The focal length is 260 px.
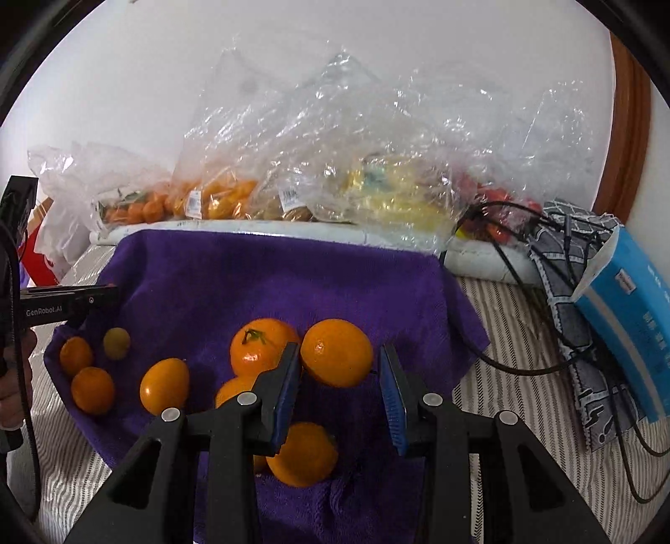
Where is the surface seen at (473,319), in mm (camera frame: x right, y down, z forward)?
(93, 24, 161)

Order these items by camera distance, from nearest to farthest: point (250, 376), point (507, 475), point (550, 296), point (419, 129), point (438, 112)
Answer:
point (507, 475) < point (250, 376) < point (550, 296) < point (419, 129) < point (438, 112)

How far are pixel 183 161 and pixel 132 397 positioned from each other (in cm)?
33.4

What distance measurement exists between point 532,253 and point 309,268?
0.190 metres

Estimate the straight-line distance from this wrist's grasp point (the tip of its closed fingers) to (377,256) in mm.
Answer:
83

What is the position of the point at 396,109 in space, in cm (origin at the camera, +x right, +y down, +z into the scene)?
(6.1, -18.6, 22.5)

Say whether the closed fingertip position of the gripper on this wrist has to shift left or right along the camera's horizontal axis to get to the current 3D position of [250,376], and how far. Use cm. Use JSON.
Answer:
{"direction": "left", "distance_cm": 4.8}

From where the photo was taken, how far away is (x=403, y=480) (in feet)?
0.307

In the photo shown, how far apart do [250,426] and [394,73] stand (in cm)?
35.7

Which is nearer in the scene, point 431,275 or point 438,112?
point 431,275

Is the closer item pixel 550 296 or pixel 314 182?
pixel 550 296

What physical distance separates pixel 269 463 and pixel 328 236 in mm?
165

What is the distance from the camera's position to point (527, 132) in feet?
0.708

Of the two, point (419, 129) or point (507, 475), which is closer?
point (507, 475)

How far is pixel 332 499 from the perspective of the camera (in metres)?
0.093

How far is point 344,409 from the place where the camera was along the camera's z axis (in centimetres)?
13.3

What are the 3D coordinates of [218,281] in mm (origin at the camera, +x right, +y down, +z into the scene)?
(-109, -3, 215)

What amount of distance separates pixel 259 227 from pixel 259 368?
0.464 ft

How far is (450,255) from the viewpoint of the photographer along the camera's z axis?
0.197 meters

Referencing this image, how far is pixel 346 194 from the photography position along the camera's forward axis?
0.730 ft

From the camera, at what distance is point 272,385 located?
0.085 metres

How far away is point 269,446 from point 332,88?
1.076 feet

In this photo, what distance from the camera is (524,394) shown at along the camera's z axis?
128 mm

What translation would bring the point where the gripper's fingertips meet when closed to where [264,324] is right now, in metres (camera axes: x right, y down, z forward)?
(-0.042, -0.015, 0.007)

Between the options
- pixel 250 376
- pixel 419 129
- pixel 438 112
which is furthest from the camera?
pixel 438 112

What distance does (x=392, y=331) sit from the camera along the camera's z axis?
0.542 feet

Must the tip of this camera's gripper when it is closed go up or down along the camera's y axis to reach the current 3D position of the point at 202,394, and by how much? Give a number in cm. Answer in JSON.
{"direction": "down", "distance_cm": 3.6}
